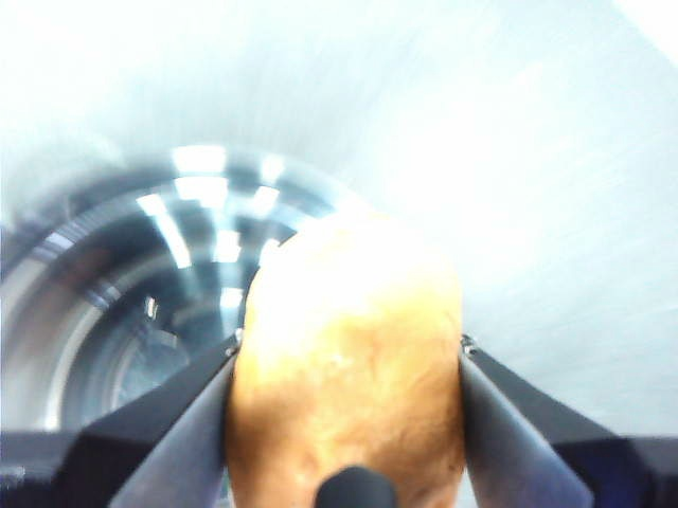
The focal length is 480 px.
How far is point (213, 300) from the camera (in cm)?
32.3
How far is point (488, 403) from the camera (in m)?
0.107
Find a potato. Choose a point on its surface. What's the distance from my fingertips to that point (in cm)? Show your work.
Where the fingertips would meet: pixel (347, 344), depth ≈ 13.4 cm
Potato: pixel (344, 361), depth ≈ 9.2 cm
Ahead = object depth − fingertip depth = 9.2 − 13.4 = -4.2 cm
Right of the fingertips ≈ 0.0 cm
Down from the fingertips ≈ -0.5 cm
Straight-line distance = √(ahead² + right² + down²) = √((-4.2)² + 0.0² + (-0.5)²) = 4.2 cm
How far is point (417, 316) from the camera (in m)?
0.102
